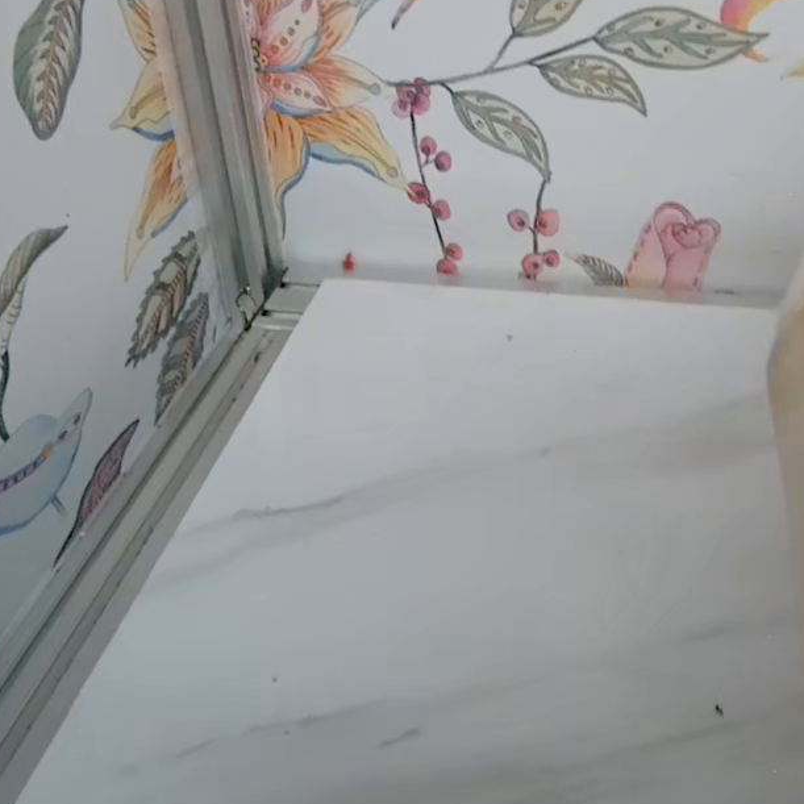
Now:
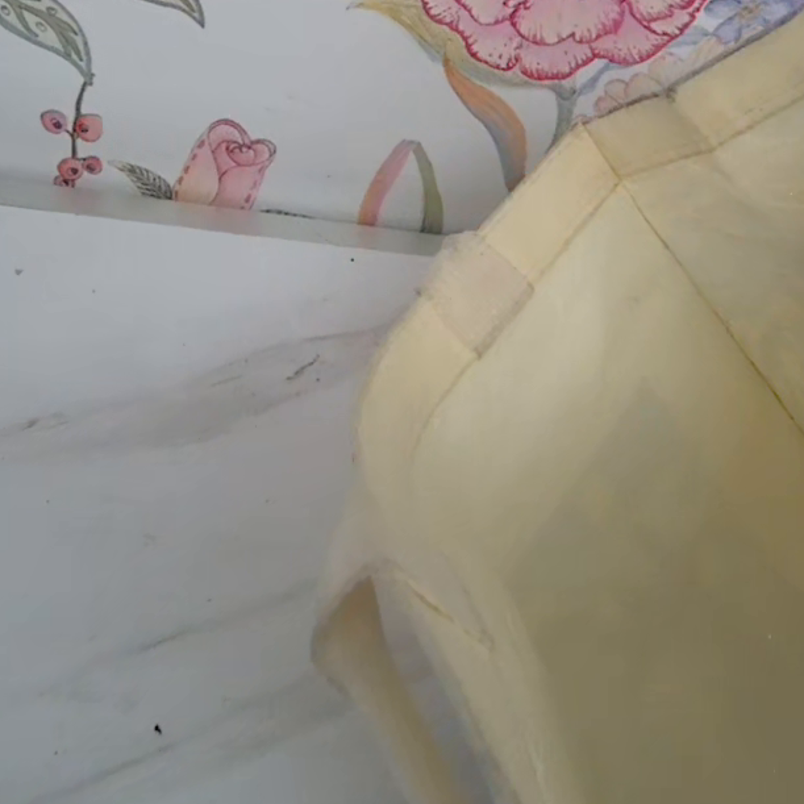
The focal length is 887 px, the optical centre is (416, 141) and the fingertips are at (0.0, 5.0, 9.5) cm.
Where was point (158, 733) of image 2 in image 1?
[719, 713]
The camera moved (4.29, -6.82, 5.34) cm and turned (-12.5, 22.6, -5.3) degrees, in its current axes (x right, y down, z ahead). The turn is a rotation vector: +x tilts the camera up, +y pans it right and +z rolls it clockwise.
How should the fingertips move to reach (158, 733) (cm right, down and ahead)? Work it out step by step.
In image 1: (719, 713)
Lens distortion: small
Corrected for the turn = (719, 713) rotated by (12.5, -22.6, 5.3) degrees = (308, 459)
Parallax in y = 459 − 733 = -274 px
Pixels from centre = 459 − 141 = 318 px
Depth = (focal length × move down − pixels from centre × move ahead) / parallax = (887 × (-6.82) − 318 × 5.34) / (-274) = (-6049.34 − 1698.12) / (-274) = -7747.46 / (-274) = 28.3 cm
Right of the camera ≈ -8.3 cm
Down from the camera ≈ 17.7 cm
From the fingertips = (right, down, depth) − fingertips = (-8.3, 17.7, 28.3) − (0.0, 5.0, 9.5) = (-8.3, 12.7, 18.8) cm
Would closing now pinch that exact spot? no
